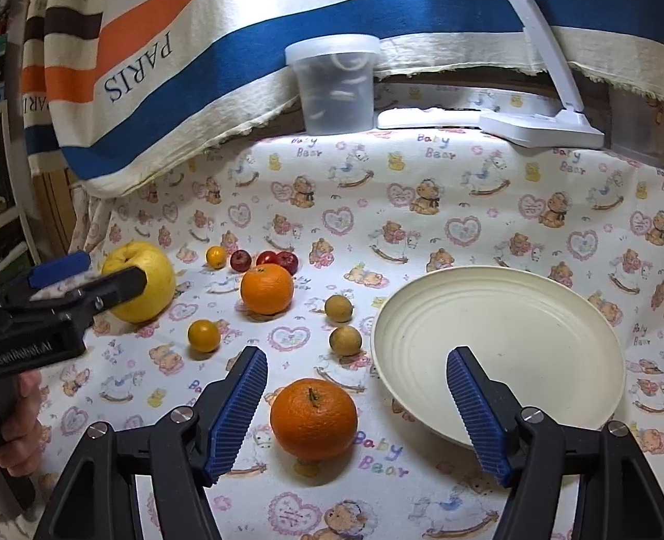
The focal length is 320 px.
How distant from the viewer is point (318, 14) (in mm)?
302

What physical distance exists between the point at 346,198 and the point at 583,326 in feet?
0.863

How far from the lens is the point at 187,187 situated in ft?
1.317

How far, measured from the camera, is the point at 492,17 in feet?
0.838

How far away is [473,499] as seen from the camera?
0.409ft

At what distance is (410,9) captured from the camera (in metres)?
0.244

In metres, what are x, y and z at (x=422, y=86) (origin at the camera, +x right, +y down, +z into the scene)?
(0.112, -0.235, 0.346)

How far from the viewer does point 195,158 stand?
37.3cm

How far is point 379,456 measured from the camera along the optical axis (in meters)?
0.161

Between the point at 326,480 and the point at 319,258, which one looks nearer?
the point at 326,480

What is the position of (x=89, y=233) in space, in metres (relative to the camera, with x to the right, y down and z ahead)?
(-0.476, -0.068, 0.484)

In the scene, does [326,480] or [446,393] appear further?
[446,393]

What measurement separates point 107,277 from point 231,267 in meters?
0.249

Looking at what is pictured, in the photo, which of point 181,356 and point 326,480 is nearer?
point 326,480

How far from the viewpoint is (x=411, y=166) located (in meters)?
0.285

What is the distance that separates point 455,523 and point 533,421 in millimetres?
104

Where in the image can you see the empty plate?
[503, 291]

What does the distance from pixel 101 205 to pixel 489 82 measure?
656mm
